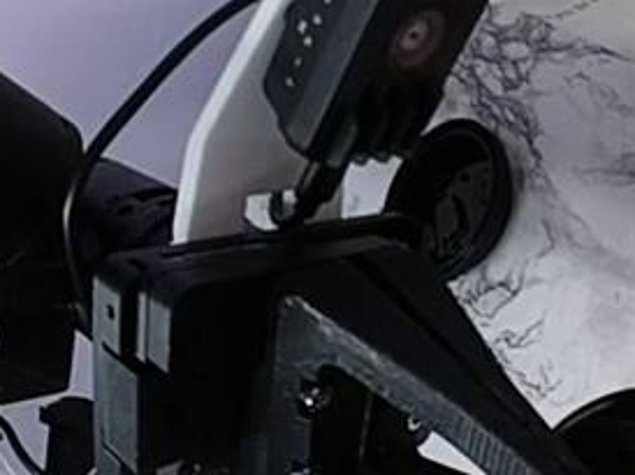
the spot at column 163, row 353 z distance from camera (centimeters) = 16
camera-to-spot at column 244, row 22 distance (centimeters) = 72
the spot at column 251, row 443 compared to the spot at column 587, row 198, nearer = spot at column 251, row 443
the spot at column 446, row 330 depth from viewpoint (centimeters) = 17
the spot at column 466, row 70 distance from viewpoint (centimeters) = 46
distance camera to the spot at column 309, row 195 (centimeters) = 19
